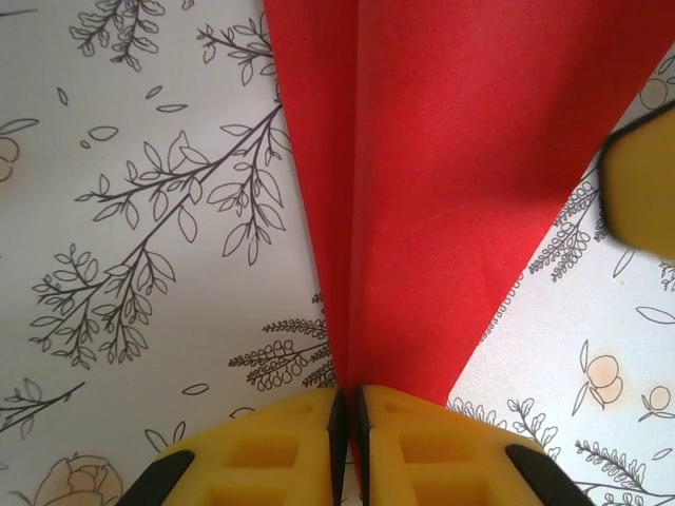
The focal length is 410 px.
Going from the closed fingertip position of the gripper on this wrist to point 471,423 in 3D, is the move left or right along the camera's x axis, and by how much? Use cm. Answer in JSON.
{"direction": "right", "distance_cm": 2.1}

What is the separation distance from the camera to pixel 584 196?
0.10 metres

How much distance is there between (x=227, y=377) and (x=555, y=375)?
0.266 ft

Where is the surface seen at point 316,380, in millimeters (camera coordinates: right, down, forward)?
(-5, 28, 92)

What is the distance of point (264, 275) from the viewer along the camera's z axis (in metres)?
0.09

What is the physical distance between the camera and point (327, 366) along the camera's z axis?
93 mm

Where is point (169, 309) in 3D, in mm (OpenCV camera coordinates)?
(-36, 12, 85)

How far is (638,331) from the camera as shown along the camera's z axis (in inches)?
4.28

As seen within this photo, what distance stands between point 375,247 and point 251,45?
5.1 centimetres

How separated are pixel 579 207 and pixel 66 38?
120mm

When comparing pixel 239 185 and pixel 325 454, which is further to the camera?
pixel 239 185

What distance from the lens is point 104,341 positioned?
0.08 meters

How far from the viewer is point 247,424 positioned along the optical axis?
0.07m

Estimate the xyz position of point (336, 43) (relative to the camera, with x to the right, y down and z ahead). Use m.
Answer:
(-0.001, -0.046, 0.089)

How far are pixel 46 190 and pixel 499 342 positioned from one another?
10.5cm

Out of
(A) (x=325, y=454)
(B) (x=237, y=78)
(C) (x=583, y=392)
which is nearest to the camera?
(A) (x=325, y=454)

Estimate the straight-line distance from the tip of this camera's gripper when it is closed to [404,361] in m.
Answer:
0.02

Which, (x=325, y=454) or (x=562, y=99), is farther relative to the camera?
(x=562, y=99)

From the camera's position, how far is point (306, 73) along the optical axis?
0.287 feet

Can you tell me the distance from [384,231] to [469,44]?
0.151 ft

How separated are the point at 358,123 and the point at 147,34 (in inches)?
1.82

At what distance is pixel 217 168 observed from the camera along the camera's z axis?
0.09m

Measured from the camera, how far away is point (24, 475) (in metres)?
0.08

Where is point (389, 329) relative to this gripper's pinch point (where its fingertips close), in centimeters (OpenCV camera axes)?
(1.0, -1.7, 0.3)

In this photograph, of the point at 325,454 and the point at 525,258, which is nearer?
the point at 325,454

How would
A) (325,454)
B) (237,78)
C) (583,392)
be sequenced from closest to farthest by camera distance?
(325,454), (237,78), (583,392)
